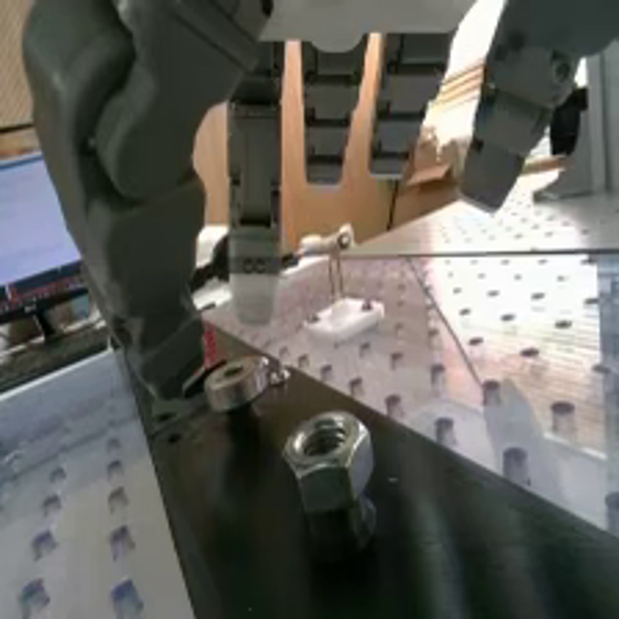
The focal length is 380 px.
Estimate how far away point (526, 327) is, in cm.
16.2
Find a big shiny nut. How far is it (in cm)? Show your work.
Pixel: (330, 457)
Edge pixels: (295, 475), (370, 447)
Apparent size = √((370 - 295)² + (475 - 447)²) = 80 px
Real size ≈ 1.7 cm
Depth = focal length × real size / apparent size = 380 × 1.7 / 80 = 8.1 cm
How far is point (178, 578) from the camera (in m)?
0.099
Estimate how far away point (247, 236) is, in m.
0.138
